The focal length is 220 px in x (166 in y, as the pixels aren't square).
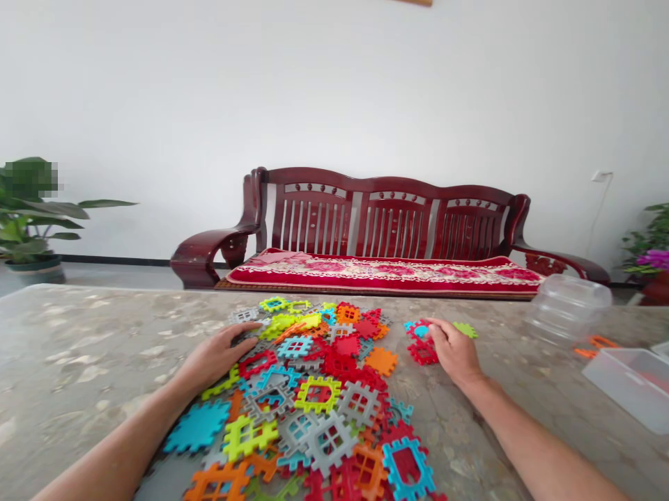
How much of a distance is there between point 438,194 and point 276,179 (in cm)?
97.0

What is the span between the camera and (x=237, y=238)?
3.737 feet

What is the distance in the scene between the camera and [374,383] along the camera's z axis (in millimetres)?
339

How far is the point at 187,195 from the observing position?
5.759ft

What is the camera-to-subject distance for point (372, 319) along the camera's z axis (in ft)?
1.617

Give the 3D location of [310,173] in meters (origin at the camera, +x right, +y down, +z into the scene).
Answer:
(-0.128, -0.583, 1.265)

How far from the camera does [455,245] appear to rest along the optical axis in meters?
1.336

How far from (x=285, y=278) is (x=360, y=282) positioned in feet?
1.014

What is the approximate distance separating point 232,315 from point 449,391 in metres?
0.457

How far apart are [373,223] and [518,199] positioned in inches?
36.68

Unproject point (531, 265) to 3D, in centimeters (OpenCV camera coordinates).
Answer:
(120.2, 12.1, 117.7)

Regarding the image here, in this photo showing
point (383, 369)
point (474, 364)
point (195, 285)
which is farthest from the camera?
point (195, 285)

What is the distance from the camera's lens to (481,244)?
1.344m

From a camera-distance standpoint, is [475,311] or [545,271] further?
[545,271]

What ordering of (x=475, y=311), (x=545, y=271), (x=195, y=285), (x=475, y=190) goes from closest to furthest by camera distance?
(x=475, y=311), (x=195, y=285), (x=545, y=271), (x=475, y=190)

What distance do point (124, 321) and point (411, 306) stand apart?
2.050 feet

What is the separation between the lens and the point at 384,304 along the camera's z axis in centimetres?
57.6

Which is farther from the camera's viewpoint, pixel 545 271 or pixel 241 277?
pixel 545 271

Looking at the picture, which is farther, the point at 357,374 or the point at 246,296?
the point at 246,296

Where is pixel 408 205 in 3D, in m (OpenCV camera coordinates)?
(0.461, -0.369, 1.295)

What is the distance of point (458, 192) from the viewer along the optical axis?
128.6cm

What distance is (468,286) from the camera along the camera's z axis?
35.96 inches

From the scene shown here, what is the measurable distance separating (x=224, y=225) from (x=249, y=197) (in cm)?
69.4
